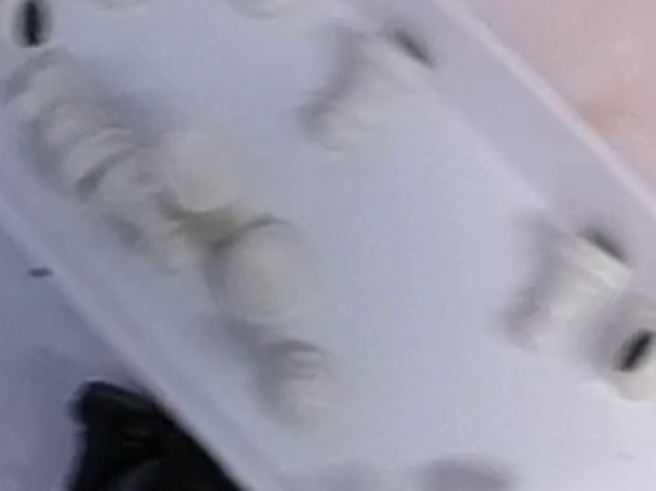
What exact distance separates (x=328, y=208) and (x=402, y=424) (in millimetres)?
45

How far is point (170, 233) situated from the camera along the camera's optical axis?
0.536 ft

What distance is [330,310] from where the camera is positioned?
17.3cm

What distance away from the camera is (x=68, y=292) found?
171 millimetres

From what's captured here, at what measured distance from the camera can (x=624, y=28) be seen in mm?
185

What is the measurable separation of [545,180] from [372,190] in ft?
0.113

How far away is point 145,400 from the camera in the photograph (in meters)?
0.168

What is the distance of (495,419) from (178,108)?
9.0cm

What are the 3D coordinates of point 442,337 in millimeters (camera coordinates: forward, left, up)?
(173, -23, -18)

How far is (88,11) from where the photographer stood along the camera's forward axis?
0.181 meters

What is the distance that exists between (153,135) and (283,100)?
0.027 meters

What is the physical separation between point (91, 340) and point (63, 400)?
13 millimetres

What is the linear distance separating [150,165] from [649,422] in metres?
0.113

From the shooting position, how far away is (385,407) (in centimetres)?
17.1

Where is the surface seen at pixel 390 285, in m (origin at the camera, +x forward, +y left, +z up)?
(0.174, -0.012, -0.008)

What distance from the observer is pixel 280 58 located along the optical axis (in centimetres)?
18.0

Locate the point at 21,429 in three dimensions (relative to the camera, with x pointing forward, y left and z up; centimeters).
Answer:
(16.8, 6.2, -3.7)

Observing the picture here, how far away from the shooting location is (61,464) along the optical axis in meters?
0.168
